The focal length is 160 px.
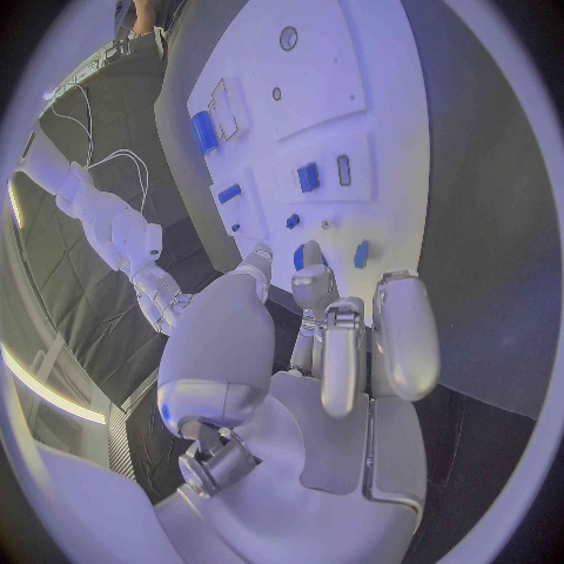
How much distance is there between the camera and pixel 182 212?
3.149ft

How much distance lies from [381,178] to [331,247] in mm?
98

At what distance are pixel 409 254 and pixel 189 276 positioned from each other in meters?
1.345

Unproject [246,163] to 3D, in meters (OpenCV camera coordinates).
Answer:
(-0.060, -0.149, 0.221)

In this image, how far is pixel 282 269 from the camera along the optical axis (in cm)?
31.6

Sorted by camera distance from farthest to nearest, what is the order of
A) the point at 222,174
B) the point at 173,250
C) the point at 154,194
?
1. the point at 173,250
2. the point at 154,194
3. the point at 222,174

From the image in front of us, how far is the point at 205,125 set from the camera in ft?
0.666

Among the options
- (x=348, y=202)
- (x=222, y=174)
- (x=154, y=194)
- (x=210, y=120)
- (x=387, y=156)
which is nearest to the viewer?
(x=387, y=156)

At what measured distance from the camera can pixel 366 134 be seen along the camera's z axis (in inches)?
4.01

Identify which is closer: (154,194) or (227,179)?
(227,179)

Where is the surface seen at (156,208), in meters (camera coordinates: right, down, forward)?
(-0.811, -0.376, 0.787)

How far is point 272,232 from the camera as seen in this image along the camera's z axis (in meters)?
0.275

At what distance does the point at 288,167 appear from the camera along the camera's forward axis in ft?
0.570

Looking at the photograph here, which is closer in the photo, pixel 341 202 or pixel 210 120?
pixel 341 202

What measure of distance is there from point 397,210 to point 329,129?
0.090 metres

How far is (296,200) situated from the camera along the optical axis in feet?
0.633

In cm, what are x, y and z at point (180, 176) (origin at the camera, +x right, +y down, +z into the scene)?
(-37.2, -30.2, 45.5)

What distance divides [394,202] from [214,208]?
16.18 inches

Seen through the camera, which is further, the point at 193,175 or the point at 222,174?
the point at 193,175

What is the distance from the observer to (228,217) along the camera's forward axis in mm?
325

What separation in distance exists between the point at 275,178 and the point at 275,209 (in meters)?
0.045

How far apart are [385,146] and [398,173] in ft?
0.071

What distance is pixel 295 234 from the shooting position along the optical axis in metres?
0.239
